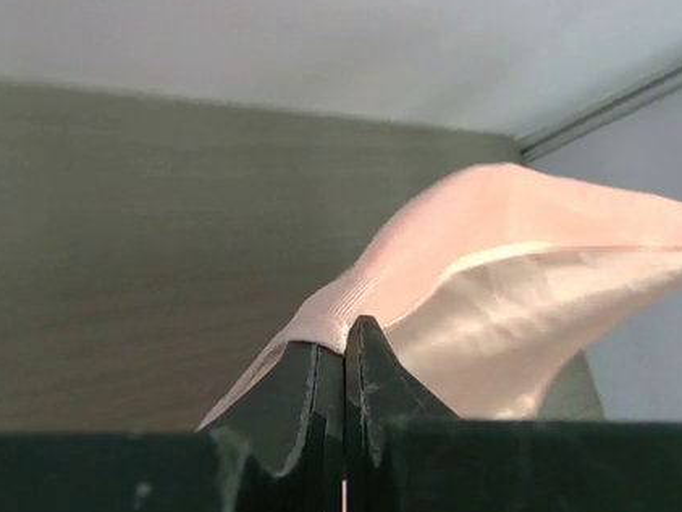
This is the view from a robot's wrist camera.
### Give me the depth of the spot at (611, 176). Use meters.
Approximately 0.889 m.

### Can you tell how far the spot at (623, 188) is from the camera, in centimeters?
The spot at (623, 188) sits about 87.9 cm away.

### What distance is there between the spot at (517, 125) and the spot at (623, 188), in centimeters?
They're about 17.2 cm apart.

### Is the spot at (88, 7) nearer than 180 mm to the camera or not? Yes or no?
No.

